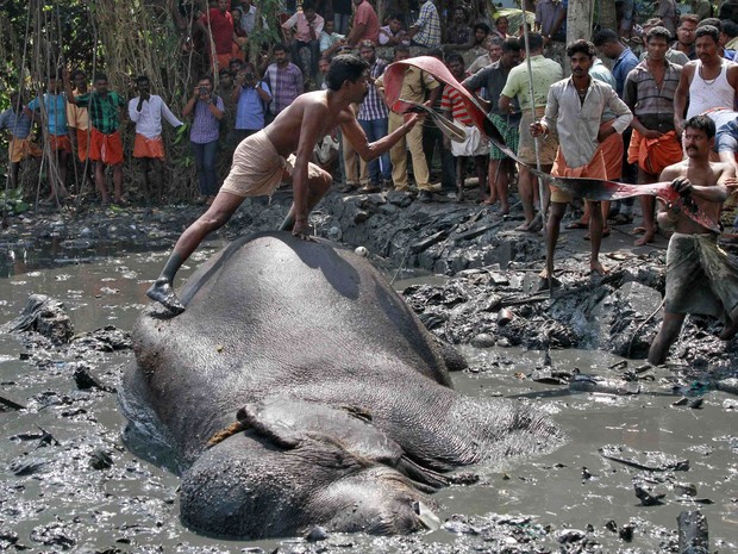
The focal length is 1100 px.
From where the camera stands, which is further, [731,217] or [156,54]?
[156,54]

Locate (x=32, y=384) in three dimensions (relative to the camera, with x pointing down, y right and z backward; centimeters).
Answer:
(74, -232, -761)

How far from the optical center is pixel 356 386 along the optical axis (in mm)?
5562

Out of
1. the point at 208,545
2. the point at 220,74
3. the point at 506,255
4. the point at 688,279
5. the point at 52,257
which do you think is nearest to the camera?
the point at 208,545

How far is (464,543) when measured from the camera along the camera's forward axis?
4.70 m

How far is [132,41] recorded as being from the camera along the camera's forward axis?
16.4 metres

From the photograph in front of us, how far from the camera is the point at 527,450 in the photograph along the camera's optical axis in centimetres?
574

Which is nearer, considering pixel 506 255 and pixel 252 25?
pixel 506 255

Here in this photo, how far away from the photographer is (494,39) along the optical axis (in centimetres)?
1251

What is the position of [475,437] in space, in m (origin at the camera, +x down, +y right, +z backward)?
(0.82, 0.54, -5.59)

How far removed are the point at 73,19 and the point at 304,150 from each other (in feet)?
38.5

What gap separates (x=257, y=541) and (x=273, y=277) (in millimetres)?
1976

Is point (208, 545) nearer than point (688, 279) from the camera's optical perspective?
Yes

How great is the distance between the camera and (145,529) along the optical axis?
5055mm

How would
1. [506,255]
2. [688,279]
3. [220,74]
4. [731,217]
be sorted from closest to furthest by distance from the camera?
[688,279] < [731,217] < [506,255] < [220,74]

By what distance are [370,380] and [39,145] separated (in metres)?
12.9

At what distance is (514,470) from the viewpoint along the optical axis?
5535 millimetres

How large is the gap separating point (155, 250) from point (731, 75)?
24.1ft

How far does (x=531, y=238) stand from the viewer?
10766 mm

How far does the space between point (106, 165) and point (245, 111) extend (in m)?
2.60

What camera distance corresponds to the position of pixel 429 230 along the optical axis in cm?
1241

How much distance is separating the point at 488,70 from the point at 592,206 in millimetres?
3503

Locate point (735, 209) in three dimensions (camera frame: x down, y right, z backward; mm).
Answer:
(-559, 3017, -9078)
